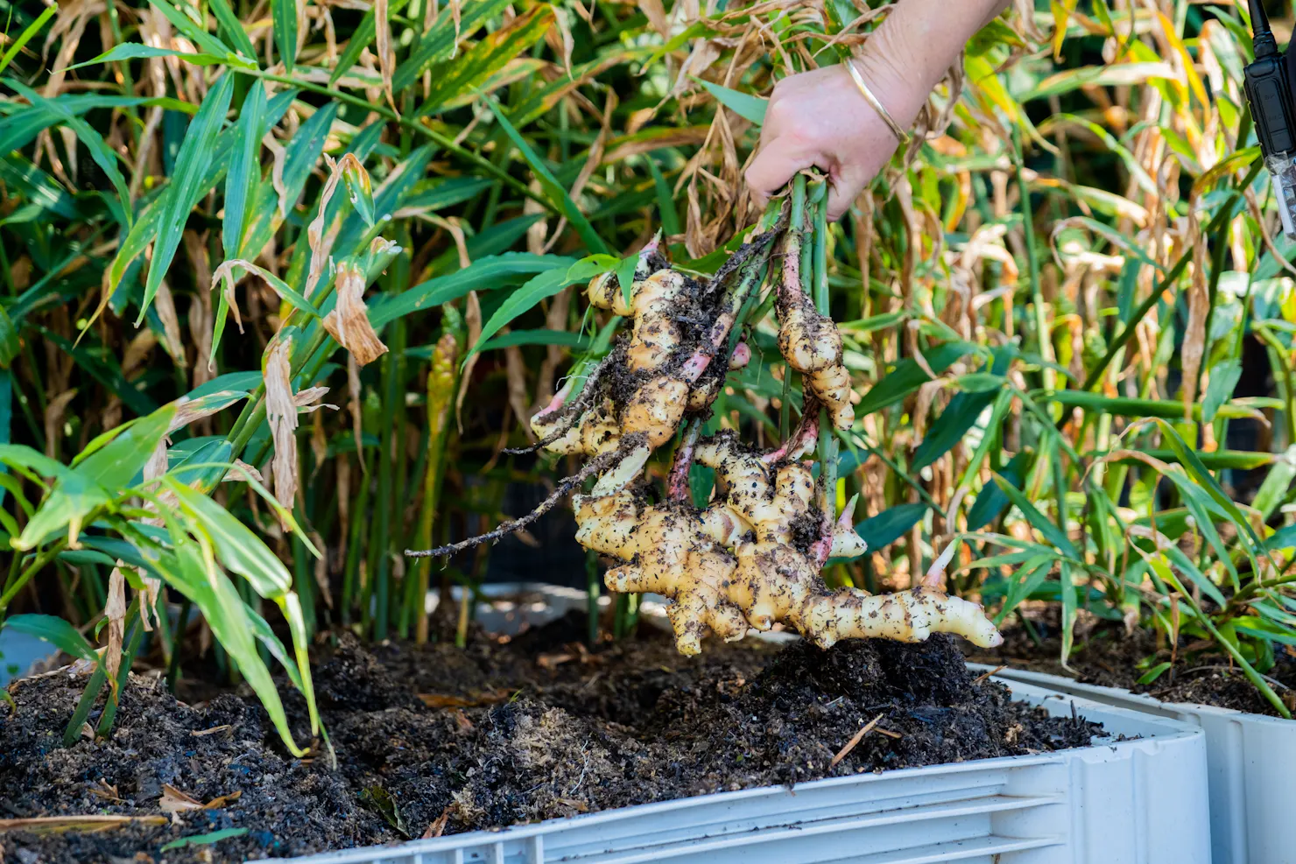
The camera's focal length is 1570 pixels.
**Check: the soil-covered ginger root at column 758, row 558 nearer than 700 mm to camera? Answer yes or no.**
no

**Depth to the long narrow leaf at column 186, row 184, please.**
97.5 cm or so.

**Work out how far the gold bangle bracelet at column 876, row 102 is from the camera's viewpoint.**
Roughly 99.3 cm from the viewpoint.

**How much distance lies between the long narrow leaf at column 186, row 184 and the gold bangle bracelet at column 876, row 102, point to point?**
Looks like 43.3 cm.

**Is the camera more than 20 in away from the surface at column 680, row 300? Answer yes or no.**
yes

